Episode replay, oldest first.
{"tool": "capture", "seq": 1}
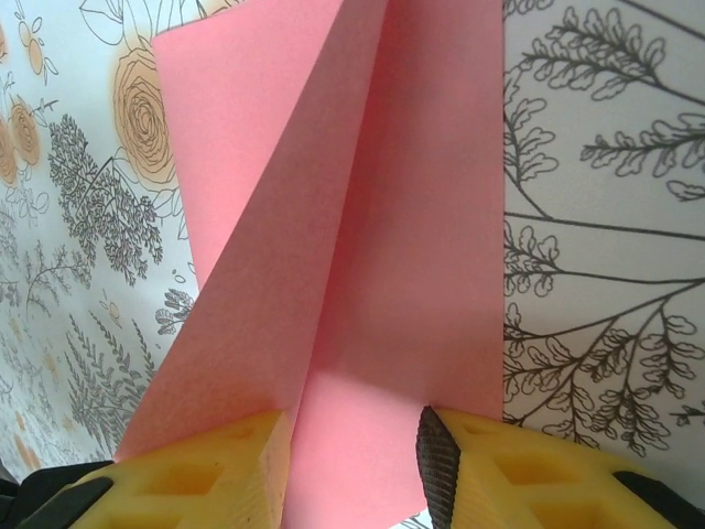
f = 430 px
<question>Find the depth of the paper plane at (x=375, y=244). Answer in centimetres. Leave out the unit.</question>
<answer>8.8</answer>
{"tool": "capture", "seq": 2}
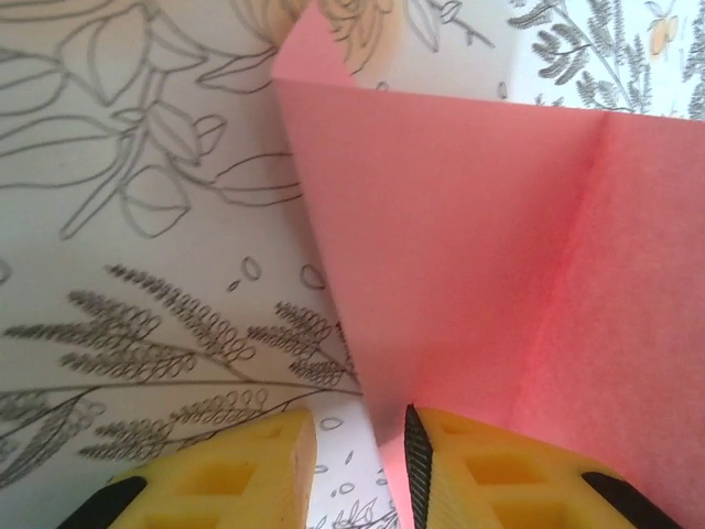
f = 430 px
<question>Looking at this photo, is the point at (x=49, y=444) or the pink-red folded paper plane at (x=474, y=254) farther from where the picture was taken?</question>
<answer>pink-red folded paper plane at (x=474, y=254)</answer>
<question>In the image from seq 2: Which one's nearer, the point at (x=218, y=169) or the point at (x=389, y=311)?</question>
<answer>point at (x=218, y=169)</answer>
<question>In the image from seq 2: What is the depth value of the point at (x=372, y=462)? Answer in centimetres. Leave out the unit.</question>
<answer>11.3</answer>
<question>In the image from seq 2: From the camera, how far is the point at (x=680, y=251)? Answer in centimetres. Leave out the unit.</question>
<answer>8.2</answer>
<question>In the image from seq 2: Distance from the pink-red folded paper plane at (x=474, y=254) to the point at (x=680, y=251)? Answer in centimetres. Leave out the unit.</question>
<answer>4.0</answer>
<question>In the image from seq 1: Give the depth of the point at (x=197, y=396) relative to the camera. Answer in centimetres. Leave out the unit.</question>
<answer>7.8</answer>
